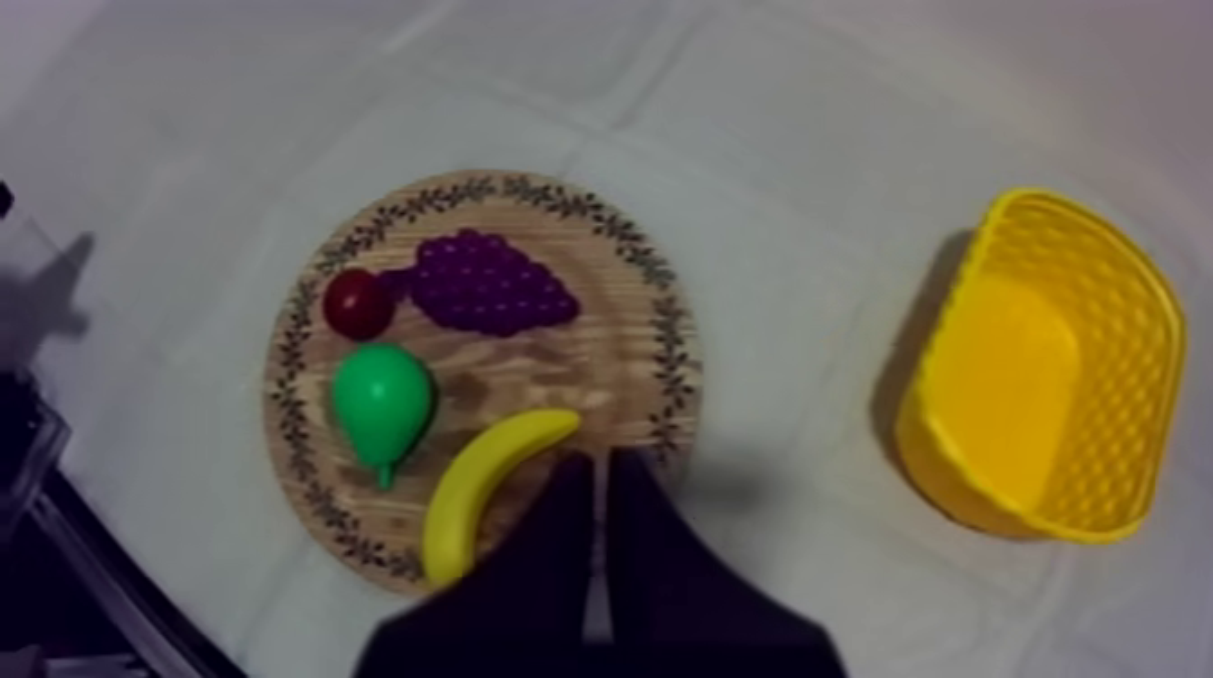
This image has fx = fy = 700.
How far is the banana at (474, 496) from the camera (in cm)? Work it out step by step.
Physical size ~ 12.0 cm
Opposite edges: (422, 566), (541, 409)
Size in pixels = sqrt((541 - 422)**2 + (566 - 409)**2) = 197 px
Distance = focal length * physical size / size in pixels = 700 * 12.0 / 197 = 42.6 cm
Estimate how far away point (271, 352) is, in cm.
45.8
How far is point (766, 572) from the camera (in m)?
0.42
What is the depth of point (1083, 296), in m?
0.45
